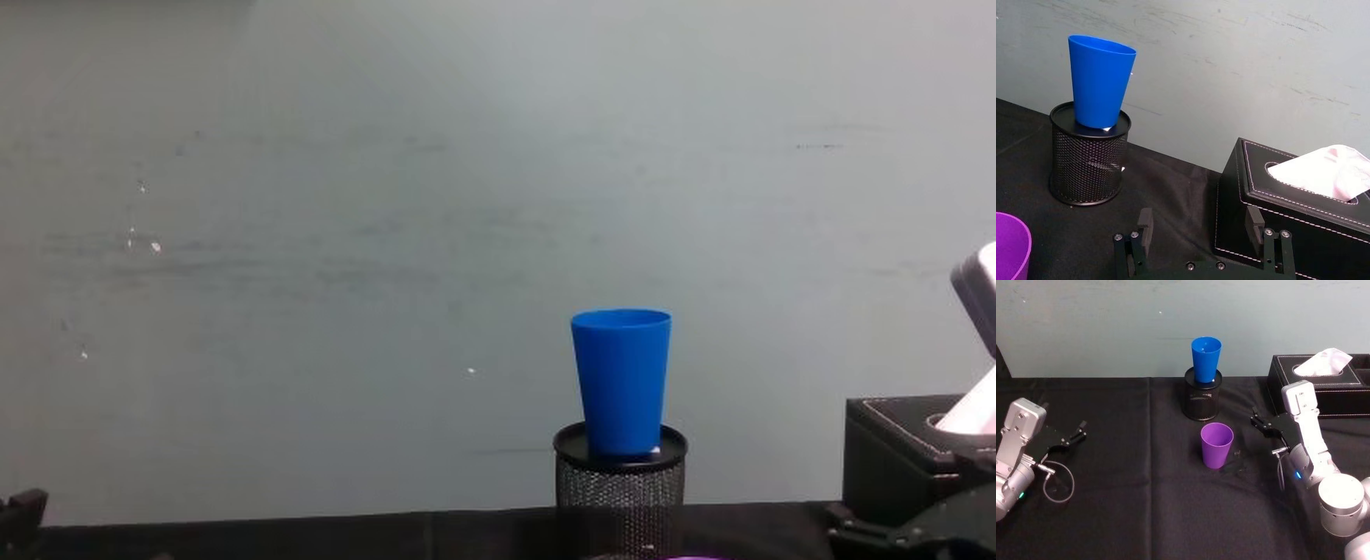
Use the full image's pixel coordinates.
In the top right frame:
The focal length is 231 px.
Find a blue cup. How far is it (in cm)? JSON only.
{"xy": [1101, 81], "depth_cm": 20.9}
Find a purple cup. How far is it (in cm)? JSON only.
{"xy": [1010, 253], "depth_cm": 15.9}
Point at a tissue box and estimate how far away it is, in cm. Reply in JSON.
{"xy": [1288, 204], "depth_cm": 22.2}
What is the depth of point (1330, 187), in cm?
27.0
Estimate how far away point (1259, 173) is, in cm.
25.7
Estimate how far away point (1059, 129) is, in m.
0.22
